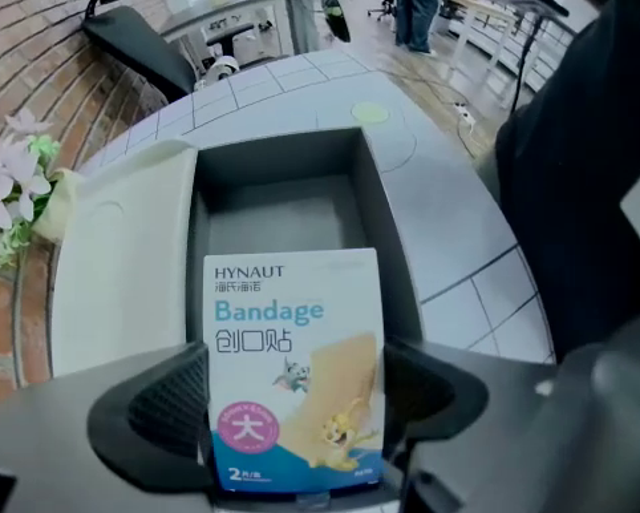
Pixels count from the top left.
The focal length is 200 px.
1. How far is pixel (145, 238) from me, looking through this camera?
9.6 centimeters from the camera.
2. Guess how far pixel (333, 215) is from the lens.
About 17.0 centimeters from the camera.
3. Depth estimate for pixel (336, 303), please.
That's 8.3 centimeters.
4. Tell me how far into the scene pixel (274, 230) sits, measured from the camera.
Roughly 16.6 centimeters.
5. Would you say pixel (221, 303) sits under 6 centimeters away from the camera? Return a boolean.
false
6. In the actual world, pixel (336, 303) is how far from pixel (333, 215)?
It comes to 10.3 centimeters.
